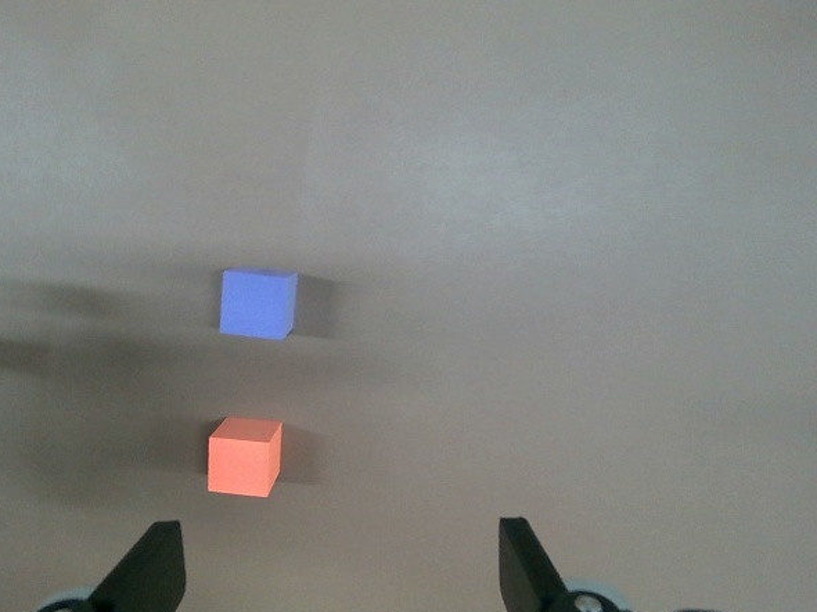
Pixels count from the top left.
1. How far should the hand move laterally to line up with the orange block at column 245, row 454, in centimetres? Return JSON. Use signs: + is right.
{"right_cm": -11.8}
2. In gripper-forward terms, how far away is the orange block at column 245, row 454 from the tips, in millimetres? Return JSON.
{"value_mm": 367}
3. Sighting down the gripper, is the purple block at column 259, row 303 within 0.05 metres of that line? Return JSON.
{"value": false}
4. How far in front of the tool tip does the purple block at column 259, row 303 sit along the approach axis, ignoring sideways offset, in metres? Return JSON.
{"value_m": 0.348}
